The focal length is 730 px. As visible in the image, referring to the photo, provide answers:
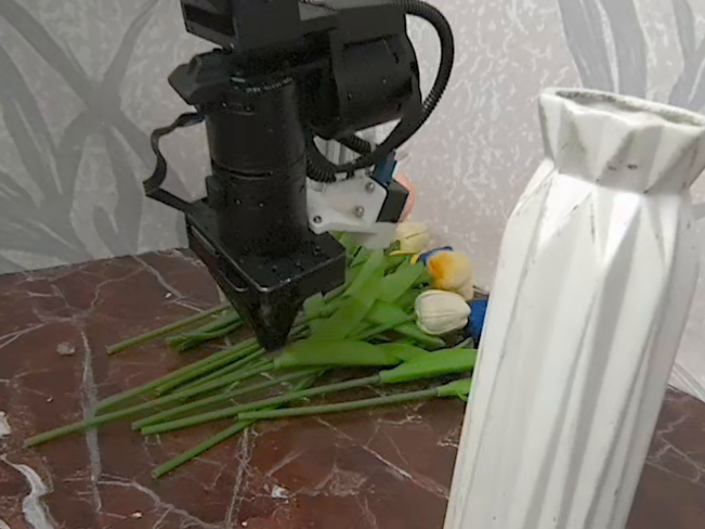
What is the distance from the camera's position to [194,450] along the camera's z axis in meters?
0.458

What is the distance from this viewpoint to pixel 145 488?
0.427 metres

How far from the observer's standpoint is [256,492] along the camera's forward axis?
430mm

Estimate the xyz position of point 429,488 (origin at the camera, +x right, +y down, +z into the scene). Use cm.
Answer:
(5.0, 13.4, 45.1)

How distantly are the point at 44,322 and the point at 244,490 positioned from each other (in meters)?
0.254

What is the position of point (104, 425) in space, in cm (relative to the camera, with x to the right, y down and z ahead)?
(-15.7, 9.9, 48.0)

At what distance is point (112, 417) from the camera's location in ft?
1.586

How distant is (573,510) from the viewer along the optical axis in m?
0.297

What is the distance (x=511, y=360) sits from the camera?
0.292 m

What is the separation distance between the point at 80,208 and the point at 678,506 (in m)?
0.625

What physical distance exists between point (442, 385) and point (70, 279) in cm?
34.7

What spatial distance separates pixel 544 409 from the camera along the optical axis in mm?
284

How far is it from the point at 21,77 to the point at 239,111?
1.327ft

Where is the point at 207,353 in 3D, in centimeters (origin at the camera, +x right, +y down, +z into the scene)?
(-11.1, 6.8, 57.8)

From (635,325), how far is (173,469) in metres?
0.290

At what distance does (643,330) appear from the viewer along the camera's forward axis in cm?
27.3

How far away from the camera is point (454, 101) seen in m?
0.822

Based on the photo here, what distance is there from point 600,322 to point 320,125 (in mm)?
231
